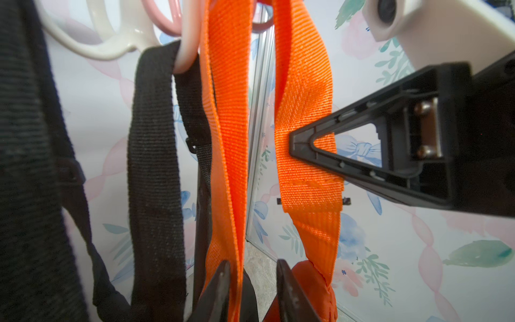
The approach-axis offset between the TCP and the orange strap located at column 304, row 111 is 5.0 cm.
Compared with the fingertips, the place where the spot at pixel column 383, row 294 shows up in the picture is lower.
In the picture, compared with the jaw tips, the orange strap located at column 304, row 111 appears higher.
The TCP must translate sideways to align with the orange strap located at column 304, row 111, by 3.1 cm right.
